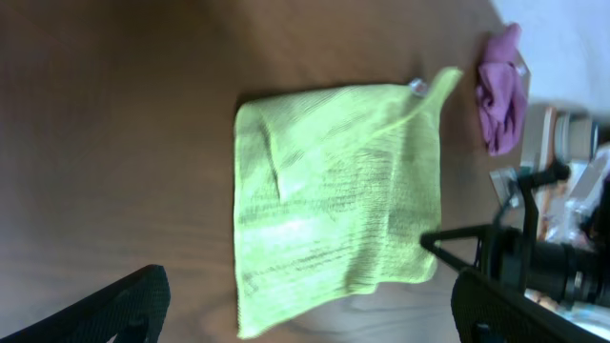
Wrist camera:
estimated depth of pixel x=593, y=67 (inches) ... 33.4
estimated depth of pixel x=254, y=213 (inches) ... 10.5
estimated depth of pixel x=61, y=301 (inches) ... 7.0
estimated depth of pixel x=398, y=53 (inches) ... 15.7
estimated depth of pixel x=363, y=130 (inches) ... 13.6
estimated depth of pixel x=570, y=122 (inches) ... 43.5
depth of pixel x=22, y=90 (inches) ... 6.2
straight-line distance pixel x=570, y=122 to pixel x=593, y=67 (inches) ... 12.7
